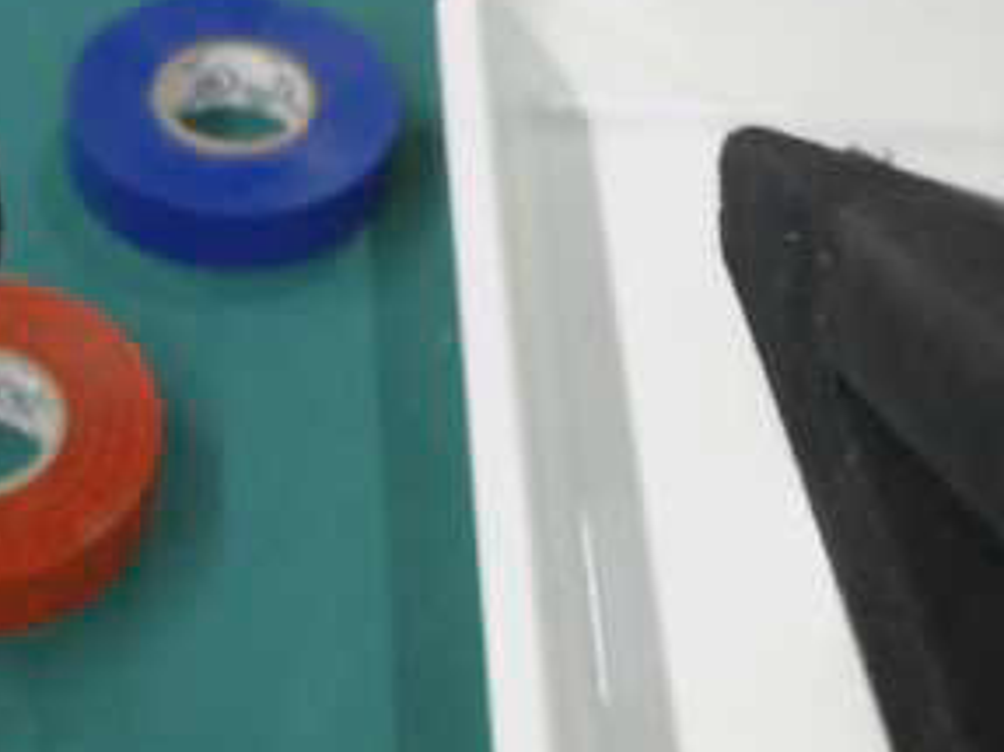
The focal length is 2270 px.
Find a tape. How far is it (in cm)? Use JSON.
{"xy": [236, 113], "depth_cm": 51.8}
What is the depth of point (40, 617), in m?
0.417
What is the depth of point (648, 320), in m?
0.491
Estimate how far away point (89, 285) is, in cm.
48.0
